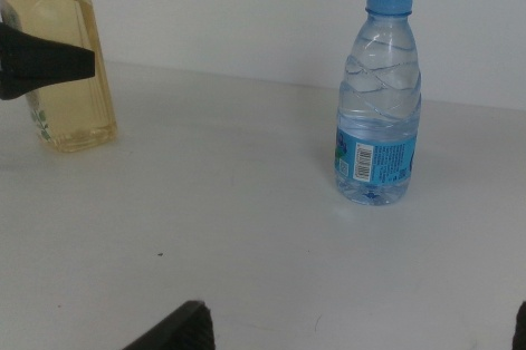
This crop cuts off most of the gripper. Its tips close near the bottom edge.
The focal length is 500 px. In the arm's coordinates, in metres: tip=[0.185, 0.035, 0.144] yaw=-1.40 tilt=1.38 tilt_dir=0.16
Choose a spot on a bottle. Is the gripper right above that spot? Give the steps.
Bottle: at (380, 88)
Going straight down, the gripper lands: below the image
Offset right in the image ~ 0.022 m
Offset up in the image ~ 0.274 m
Image right, in the arm's axes = (cos(yaw), sin(yaw)) = (cos(-1.40), sin(-1.40)) = (0.170, -0.985)
Image up, in the arm's axes = (-sin(yaw), cos(yaw)) = (0.985, 0.170)
Move = offset right * image right + offset up * image up = 0.022 * (0.170, -0.985) + 0.274 * (0.985, 0.170) = (0.274, 0.025) m
Goal = tip + move = (0.185, 0.035) + (0.274, 0.025) = (0.459, 0.060) m
Distance to move = sqrt(0.274**2 + 0.025**2) = 0.275 m
Lined up (within 0.02 m)? 0.275 >= 0.02, so no
